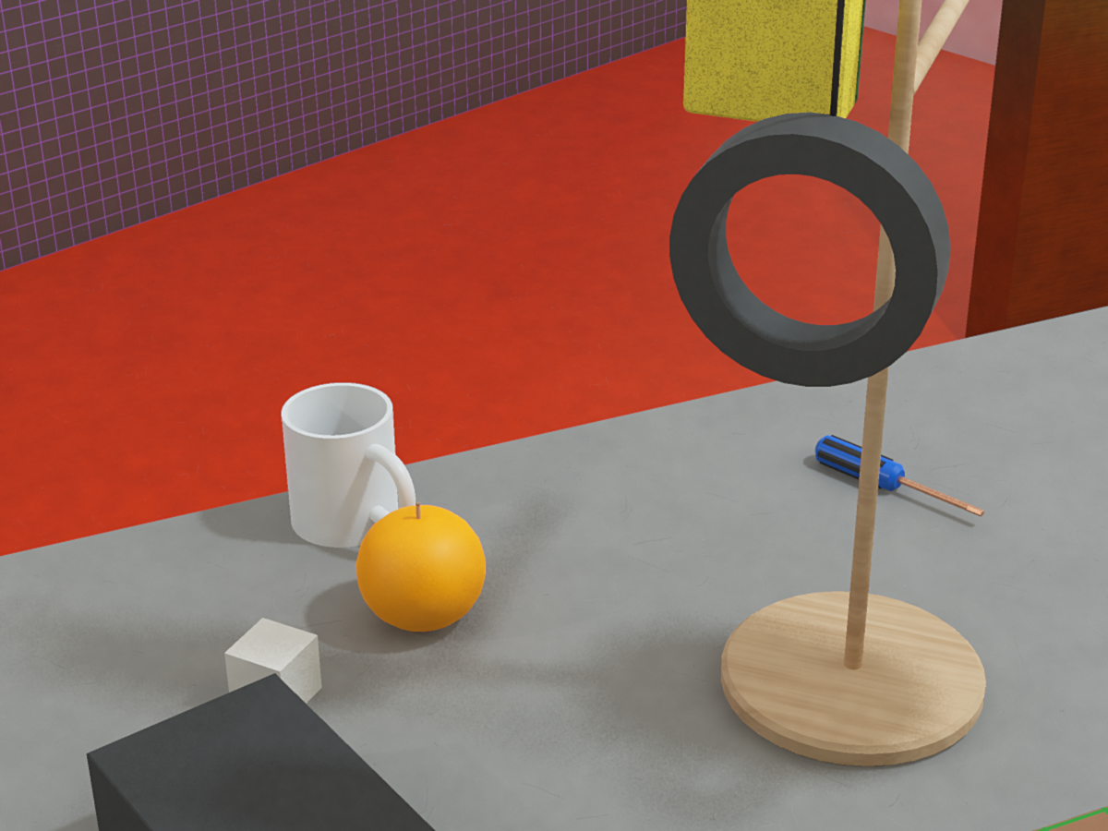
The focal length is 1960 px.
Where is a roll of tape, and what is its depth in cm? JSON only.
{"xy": [850, 169], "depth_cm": 74.4}
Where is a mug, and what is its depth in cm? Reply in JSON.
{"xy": [342, 465], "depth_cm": 116.9}
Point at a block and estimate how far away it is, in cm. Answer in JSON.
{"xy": [276, 657], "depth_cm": 104.4}
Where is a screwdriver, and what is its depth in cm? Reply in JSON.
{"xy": [890, 472], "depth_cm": 123.7}
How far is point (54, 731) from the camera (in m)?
1.048
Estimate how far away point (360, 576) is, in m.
1.103
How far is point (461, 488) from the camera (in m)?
1.255
